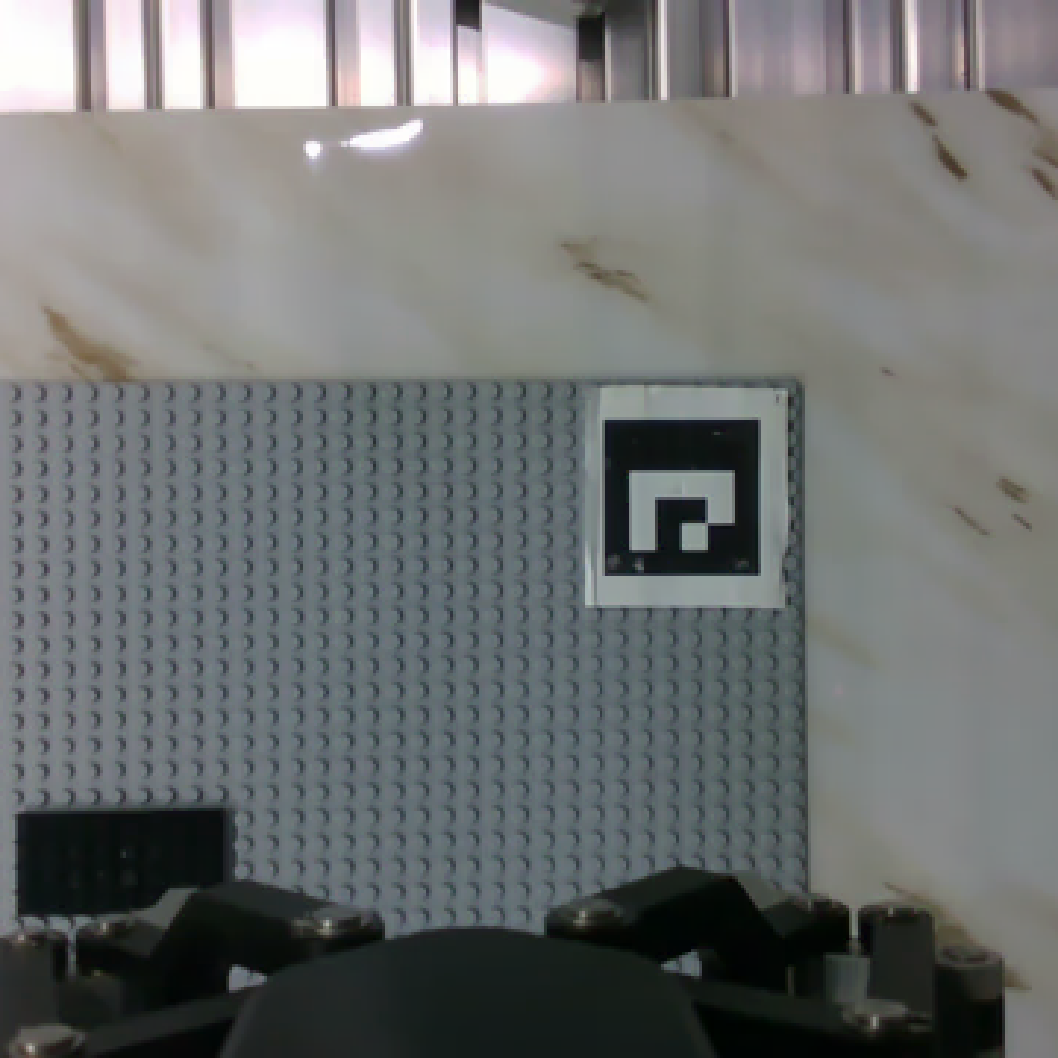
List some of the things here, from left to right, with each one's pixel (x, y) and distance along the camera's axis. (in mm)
- black lego brick: [95, 859], 419 mm
- black white fiducial marker: [686, 492], 423 mm

